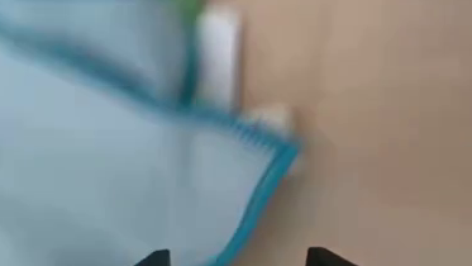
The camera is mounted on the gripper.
lateral offset of the small white tag located at (219,41) from the gripper fingers? Tell me briefly. Around 0.3 centimetres to the left.
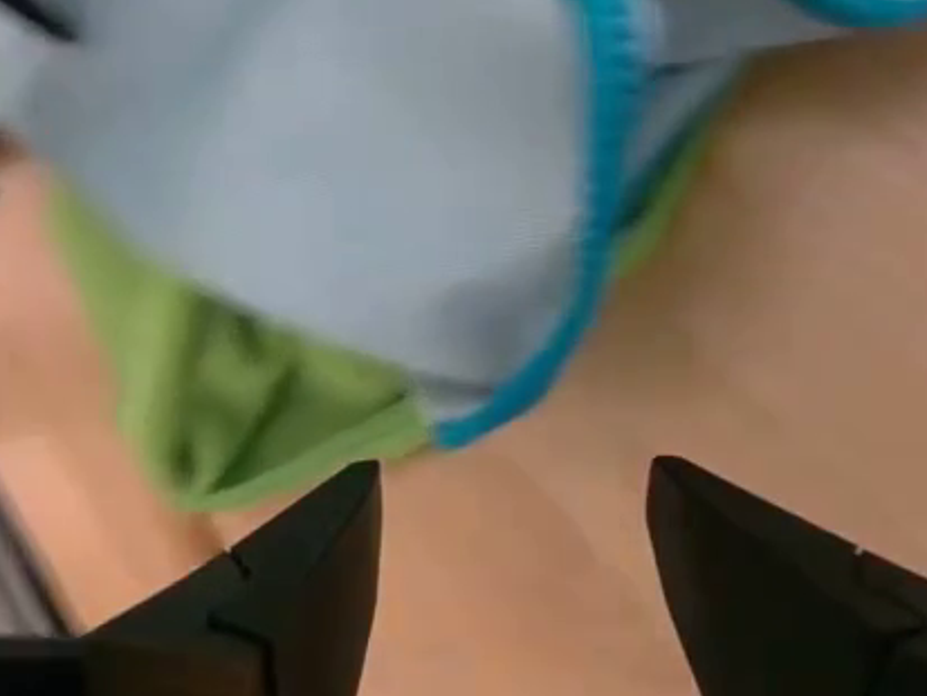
lateral offset of the blue hem located at (602,194) from the gripper fingers? Tell me briefly. Around 1.5 centimetres to the right.
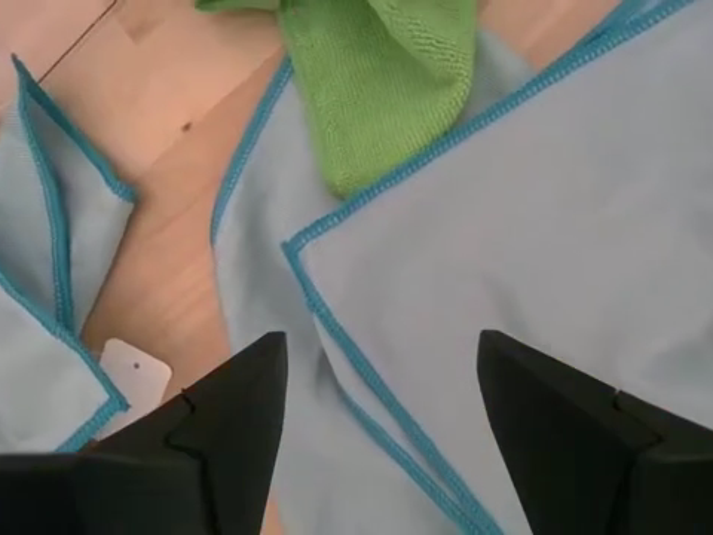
lateral offset of the light blue towel located at (605,237) from the gripper fingers? Tell me briefly. Around 9.8 centimetres to the right.
